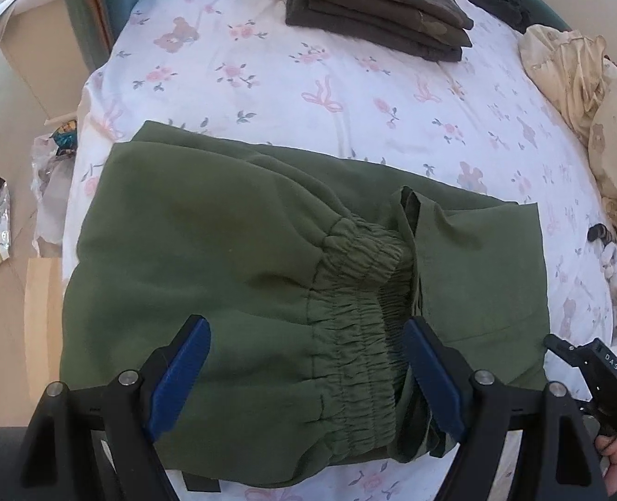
Q: The point at (209, 57) vs the point at (341, 293): how much deeper into the scene is the first?
1. 6.2 centimetres
2. 18.4 centimetres
3. 12.8 centimetres
4. 8.9 centimetres
A: 4
Q: Report the depth value at the point at (379, 466).
1. 18.2 centimetres
2. 79.4 centimetres
3. 38.0 centimetres
A: 1
Q: Distance of the point at (490, 166) from the lens?
1. 8.7 centimetres
2. 32.1 centimetres
3. 16.7 centimetres
4. 61.6 centimetres
A: 2
Q: how much farther is the point at (87, 126) compared to the point at (455, 418)
1. 5.3 centimetres
2. 14.7 centimetres
3. 24.5 centimetres
4. 8.8 centimetres
A: 2
Q: Estimate depth: the point at (77, 165).
1. 20.2 centimetres
2. 36.3 centimetres
A: 1
Q: Measure how far the point at (341, 293) and the point at (77, 165) are from each other.
1. 4.0 centimetres
2. 7.6 centimetres
3. 14.3 centimetres
4. 27.1 centimetres
A: 4
Q: In three-dimensional space, how far apart are the point at (455, 418) and the point at (490, 166)?
1. 7.1 centimetres
2. 12.3 centimetres
3. 21.4 centimetres
4. 37.0 centimetres
A: 4
